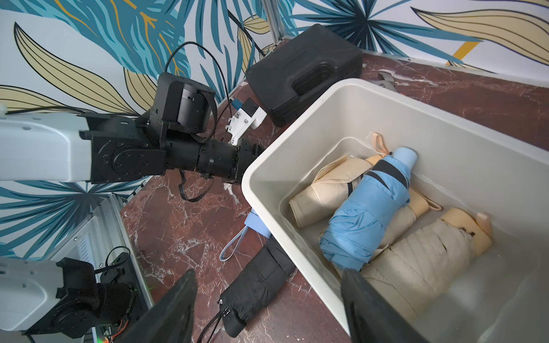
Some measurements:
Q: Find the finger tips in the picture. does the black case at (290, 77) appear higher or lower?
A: higher
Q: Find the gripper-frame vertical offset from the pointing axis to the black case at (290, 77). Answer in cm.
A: 6.5 cm up
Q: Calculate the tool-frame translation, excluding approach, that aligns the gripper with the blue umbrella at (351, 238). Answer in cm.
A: 9.5 cm right, then 8.2 cm down
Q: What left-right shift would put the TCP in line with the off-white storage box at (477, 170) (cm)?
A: 22.2 cm right
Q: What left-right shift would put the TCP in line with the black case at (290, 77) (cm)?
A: 4.3 cm right
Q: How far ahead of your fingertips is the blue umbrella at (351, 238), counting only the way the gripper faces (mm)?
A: 107 mm
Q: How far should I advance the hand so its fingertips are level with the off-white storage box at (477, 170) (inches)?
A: 4.8 in
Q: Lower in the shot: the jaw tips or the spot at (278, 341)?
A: the spot at (278, 341)
